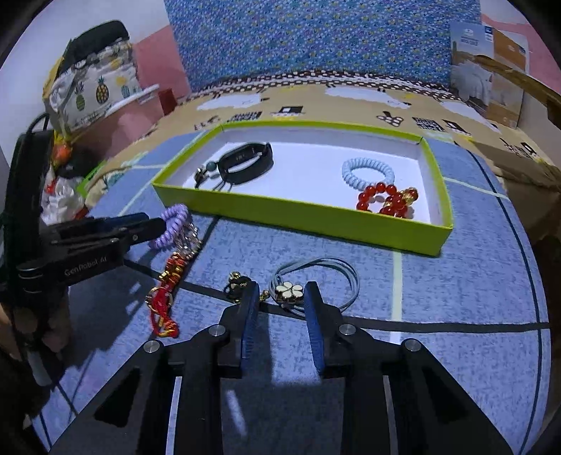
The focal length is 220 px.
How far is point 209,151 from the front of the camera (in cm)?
28.4

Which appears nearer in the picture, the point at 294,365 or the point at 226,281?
the point at 294,365

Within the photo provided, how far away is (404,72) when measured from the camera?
87.5 centimetres

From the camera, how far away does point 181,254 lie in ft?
0.555

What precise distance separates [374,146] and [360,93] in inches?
27.08

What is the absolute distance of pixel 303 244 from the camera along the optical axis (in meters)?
0.162

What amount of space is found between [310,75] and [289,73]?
0.484 feet

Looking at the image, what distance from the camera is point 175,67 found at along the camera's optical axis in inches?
41.39

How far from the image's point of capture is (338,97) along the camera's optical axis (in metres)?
0.683

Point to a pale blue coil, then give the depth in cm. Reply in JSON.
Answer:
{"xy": [366, 172], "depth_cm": 21.2}

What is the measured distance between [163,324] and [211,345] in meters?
0.086

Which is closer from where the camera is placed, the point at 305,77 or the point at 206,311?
the point at 206,311

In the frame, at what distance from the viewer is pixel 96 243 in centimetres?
10.6

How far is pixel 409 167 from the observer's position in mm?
215

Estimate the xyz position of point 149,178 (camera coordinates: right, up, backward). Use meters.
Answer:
(-0.200, 0.076, -0.285)

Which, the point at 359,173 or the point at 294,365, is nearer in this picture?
the point at 294,365

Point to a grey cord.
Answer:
(338,276)

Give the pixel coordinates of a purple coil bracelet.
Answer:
[171,223]

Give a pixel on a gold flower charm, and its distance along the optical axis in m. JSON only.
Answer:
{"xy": [289, 292], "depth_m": 0.124}

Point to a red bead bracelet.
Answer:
[388, 200]

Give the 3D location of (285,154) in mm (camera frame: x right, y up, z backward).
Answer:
(6, 89, -257)

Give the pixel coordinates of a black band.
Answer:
(246, 161)

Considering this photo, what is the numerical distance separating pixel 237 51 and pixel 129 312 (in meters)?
1.417
